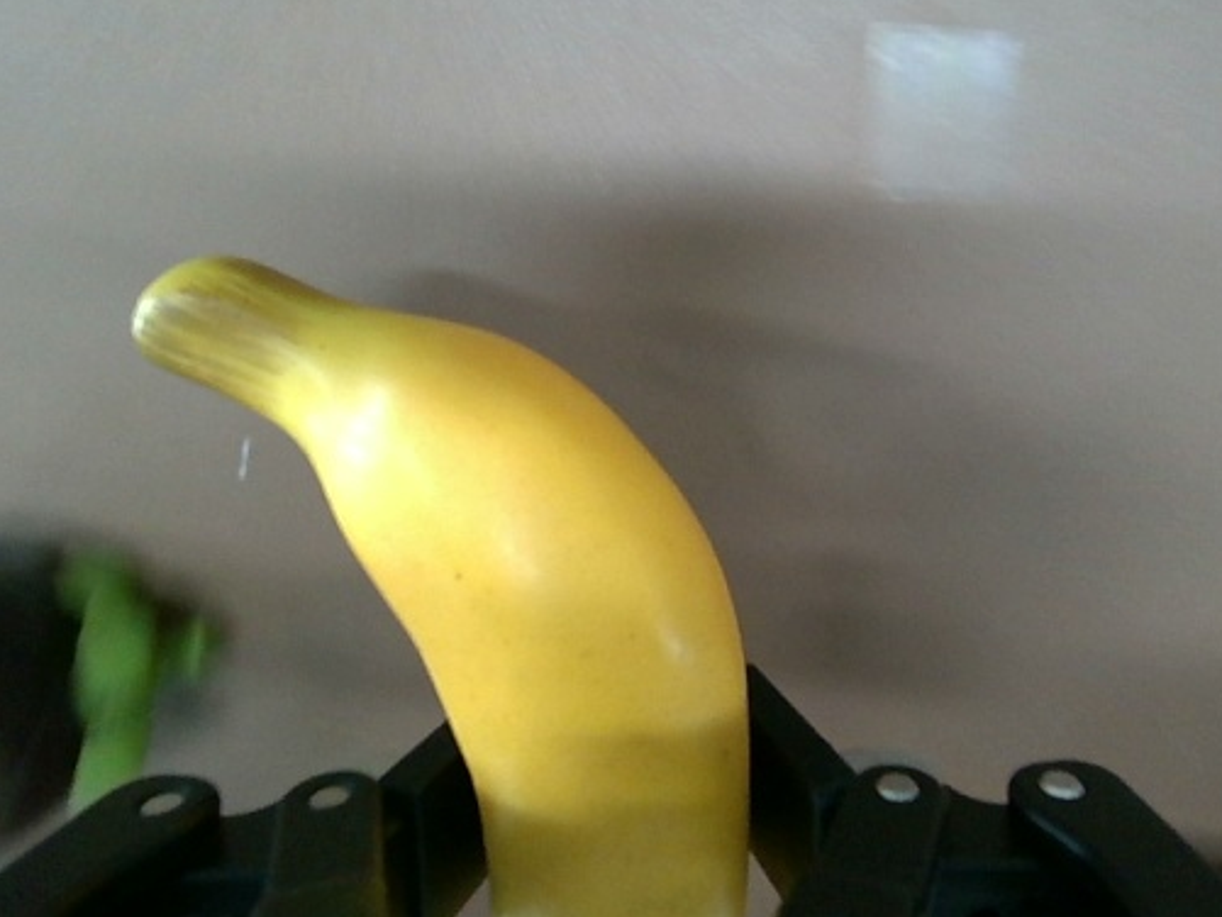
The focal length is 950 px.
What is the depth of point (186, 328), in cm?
11.8
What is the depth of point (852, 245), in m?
0.180
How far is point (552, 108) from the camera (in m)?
0.176
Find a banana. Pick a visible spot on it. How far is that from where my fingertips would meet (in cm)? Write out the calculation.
Where the fingertips would meet: pixel (636, 704), depth: about 16.4 cm
Banana: pixel (545, 567), depth: about 10.8 cm
Ahead = object depth - fingertip depth = 10.8 - 16.4 = -5.6 cm
Right of the fingertips: about -0.7 cm
Down from the fingertips: about -3.7 cm
Straight-line distance = sqrt(ahead^2 + right^2 + down^2) = sqrt((-5.6)^2 + (-0.7)^2 + (-3.7)^2) = 6.7 cm
